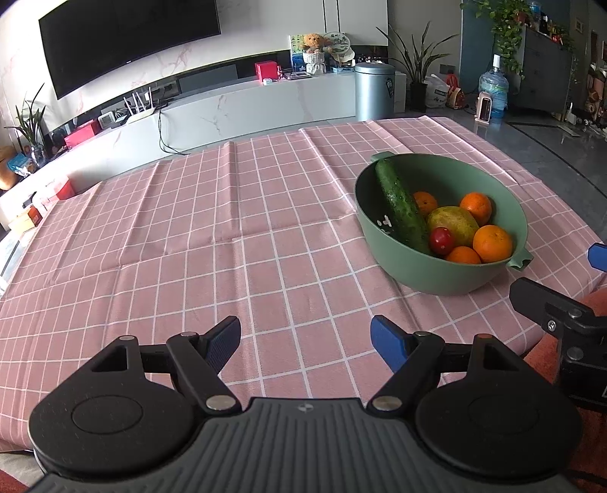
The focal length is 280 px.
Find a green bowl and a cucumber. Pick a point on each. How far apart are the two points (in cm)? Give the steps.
Green bowl: at (489, 182), depth ≈ 28.9 cm
Cucumber: at (400, 204), depth ≈ 28.4 cm
Gap across the image ≈ 13.4 cm
Depth gap = 28.9 - 28.4 = 0.5 cm
Distance = √(gap across the image² + depth gap²) = √(13.4² + 0.5²) = 13.4 cm
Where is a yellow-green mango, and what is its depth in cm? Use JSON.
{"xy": [452, 223], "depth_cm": 26.6}
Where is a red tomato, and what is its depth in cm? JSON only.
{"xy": [442, 239], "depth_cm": 25.2}
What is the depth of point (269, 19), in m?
1.342
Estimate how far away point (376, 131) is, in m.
0.578
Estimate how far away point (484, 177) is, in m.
0.293
